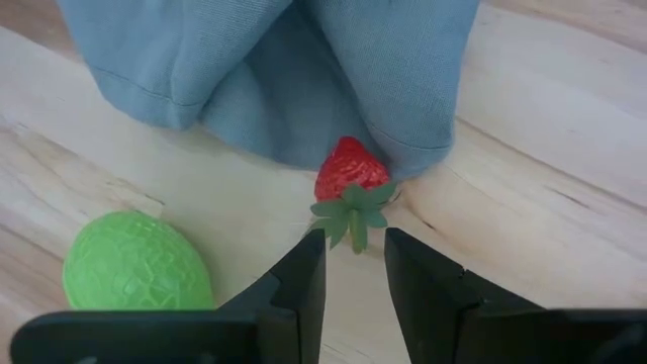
If the image were flipped left-to-right, on which side of the red strawberry at (348, 174) would the green fruit at (136, 268) be, right or left? Answer in JSON.
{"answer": "right"}
Is the green fruit at (136, 268) the wrong answer to 'which is more to the left in this image, the green fruit at (136, 268) or the red strawberry at (348, 174)?'
Answer in JSON.
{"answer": "no"}
